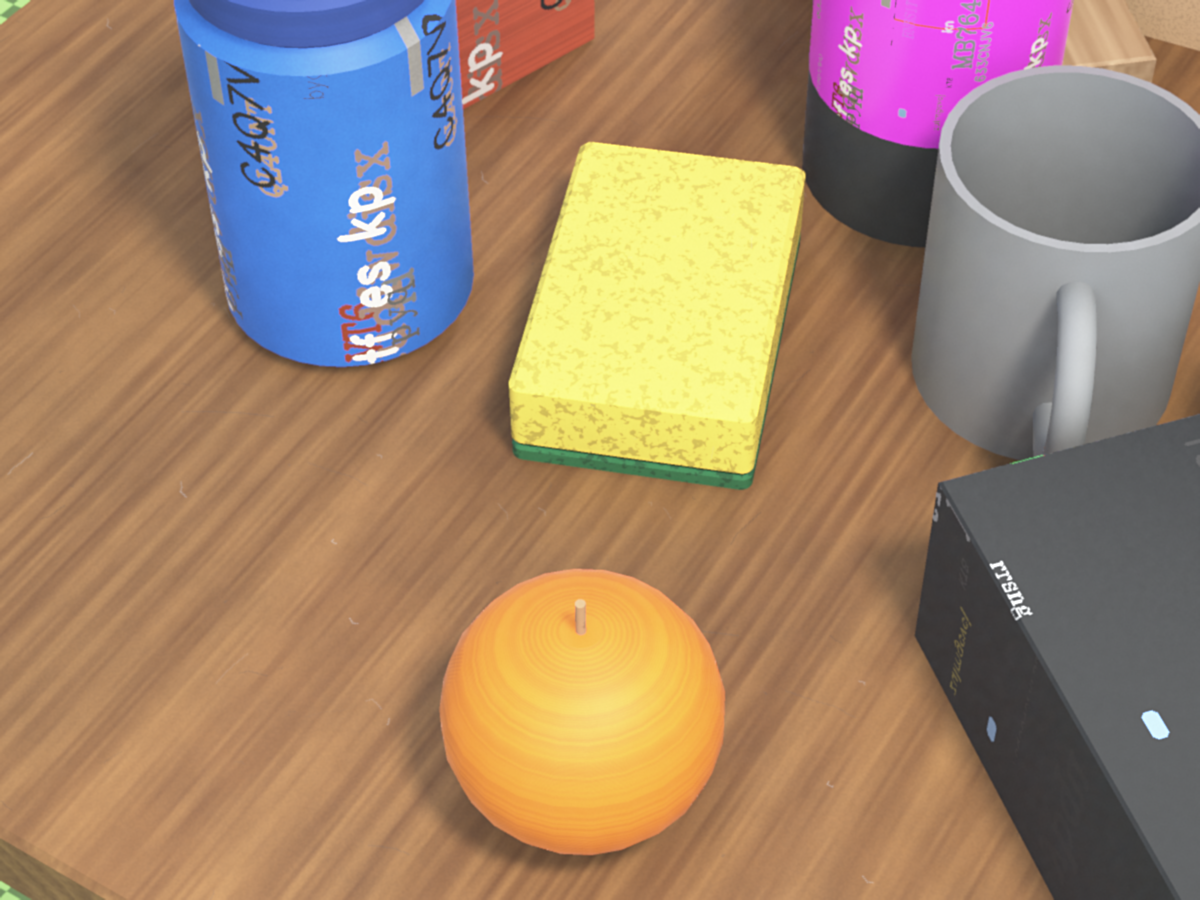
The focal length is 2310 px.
point (271, 471)–the sponge at (659, 316) distance (cm): 11.8
point (919, 253)–the mug at (1049, 291) distance (cm): 10.9
point (830, 199)–point (769, 769) distance (cm): 20.9
point (634, 708)–point (1000, 665) distance (cm): 9.2
distance camera to the mug at (1049, 291) (cm): 60.3
